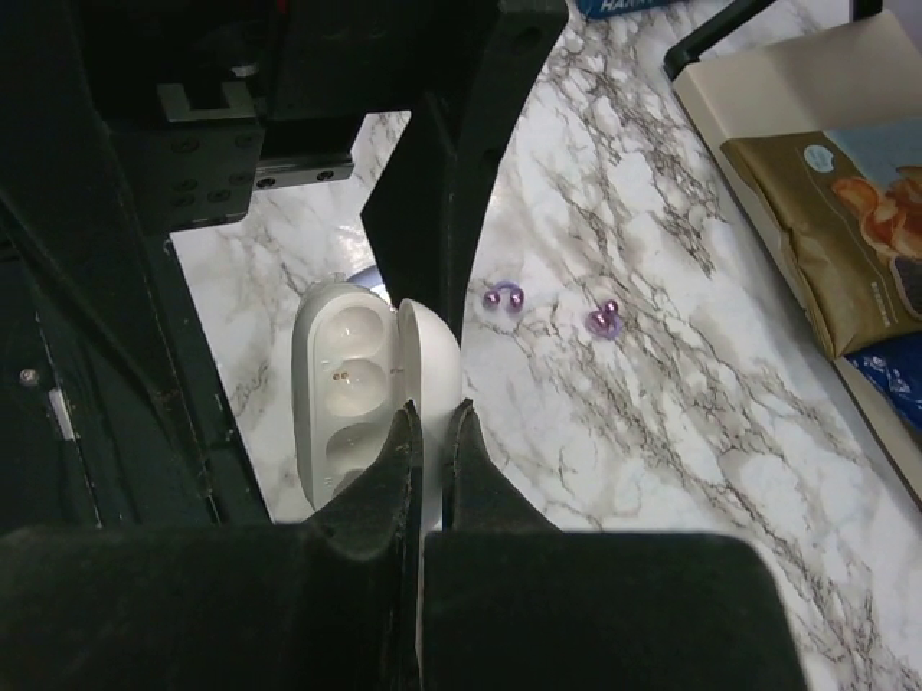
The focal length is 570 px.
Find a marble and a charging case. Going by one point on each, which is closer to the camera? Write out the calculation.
Marble: pixel (706, 421), depth ≈ 42.3 cm
Charging case: pixel (363, 359), depth ≈ 14.5 cm
Comparison: 14.5 < 42.3
Answer: charging case
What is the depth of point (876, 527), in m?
0.418
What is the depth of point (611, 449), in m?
0.406
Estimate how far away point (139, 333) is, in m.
0.119
